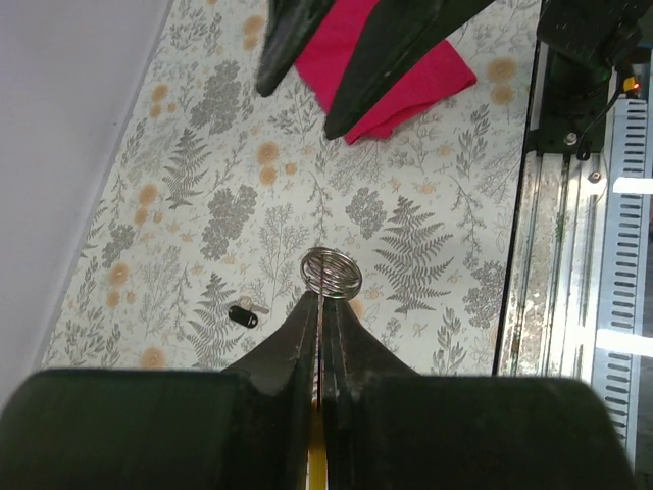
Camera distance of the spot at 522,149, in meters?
I'd say 0.499 m.
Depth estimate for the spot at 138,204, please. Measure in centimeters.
I'd estimate 69.6 cm.
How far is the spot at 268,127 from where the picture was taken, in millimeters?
Maybe 643 mm.
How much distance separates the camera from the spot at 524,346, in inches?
Roughly 17.1 in.
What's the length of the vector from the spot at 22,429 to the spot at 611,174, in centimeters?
55.7 cm
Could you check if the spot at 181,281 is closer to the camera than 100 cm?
yep
